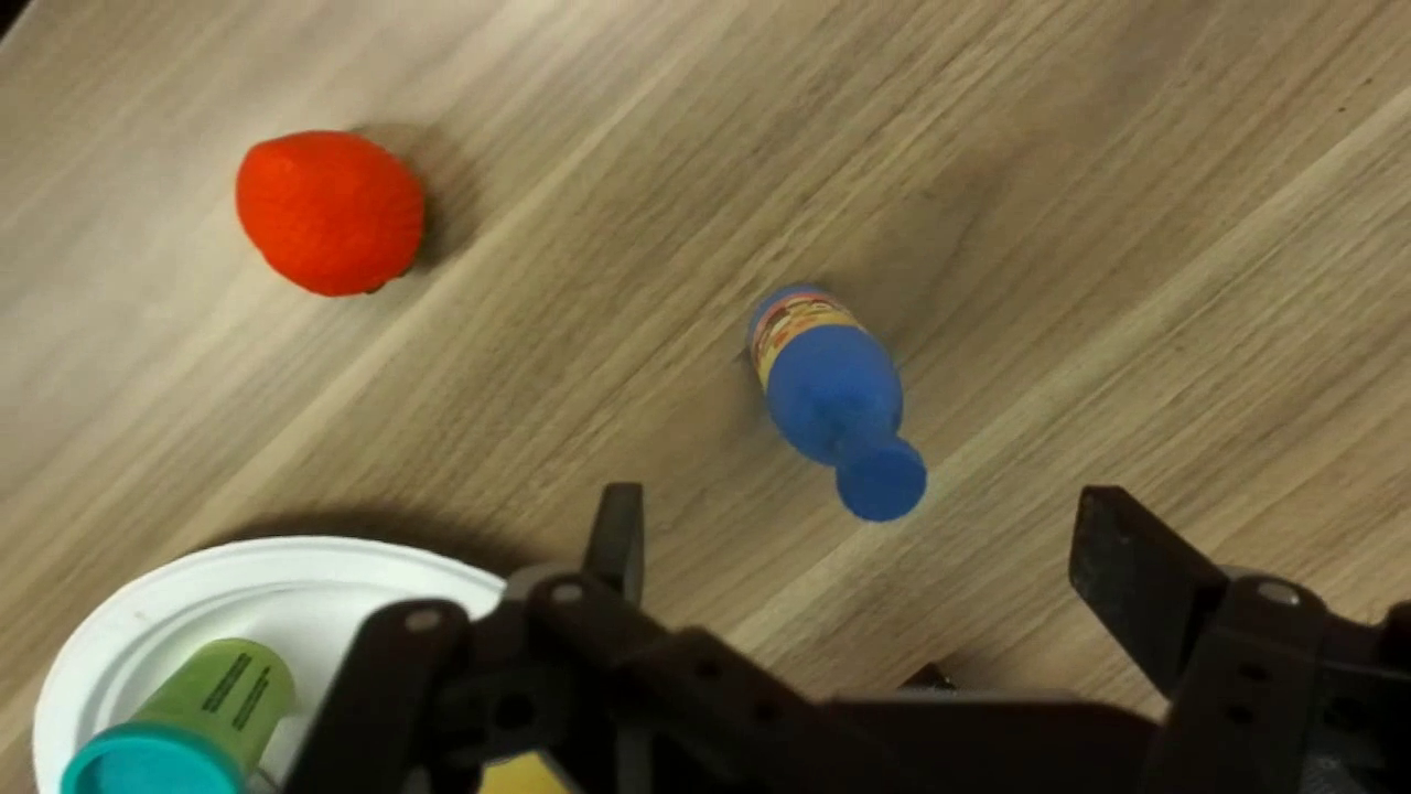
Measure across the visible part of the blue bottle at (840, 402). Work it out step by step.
Real span ≈ 3.0 cm
Endpoints: (781, 430), (897, 377)
Apparent span = √((897 − 781)² + (430 − 377)²) = 128 px
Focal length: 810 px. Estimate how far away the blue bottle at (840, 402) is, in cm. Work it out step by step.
Distance from the camera = focal length × real span / apparent span = 810 × 3.0 / 128 = 19.0 cm
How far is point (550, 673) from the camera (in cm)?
11.2
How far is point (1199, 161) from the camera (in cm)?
24.5
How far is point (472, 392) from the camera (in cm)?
26.0
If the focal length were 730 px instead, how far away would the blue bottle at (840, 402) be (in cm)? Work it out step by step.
Distance from the camera = focal length × real span / apparent span = 730 × 3.0 / 128 = 17.1 cm
